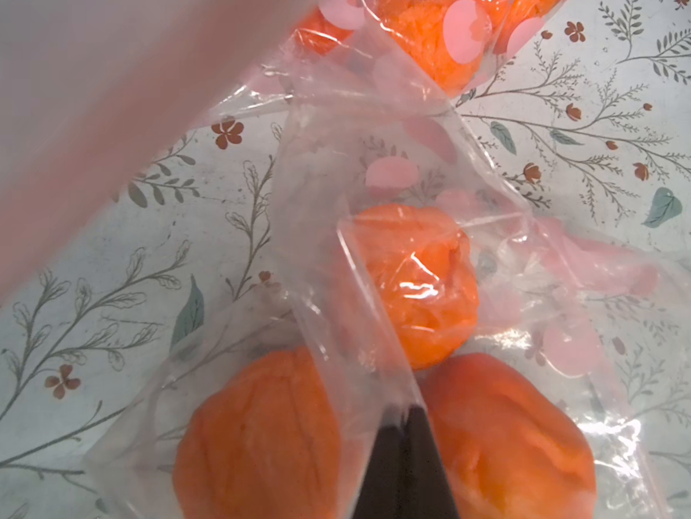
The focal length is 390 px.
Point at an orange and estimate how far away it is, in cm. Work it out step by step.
Pixel: (256, 468)
Edges: (175, 461), (339, 443)
Size in the image = √((339 − 175)² + (461 − 443)²) = 165 px
Real size ≈ 5.9 cm
Depth = focal length × real size / size in the image = 390 × 5.9 / 165 = 13.9 cm
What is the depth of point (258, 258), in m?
0.192
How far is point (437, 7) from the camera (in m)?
0.166
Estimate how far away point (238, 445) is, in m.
0.133
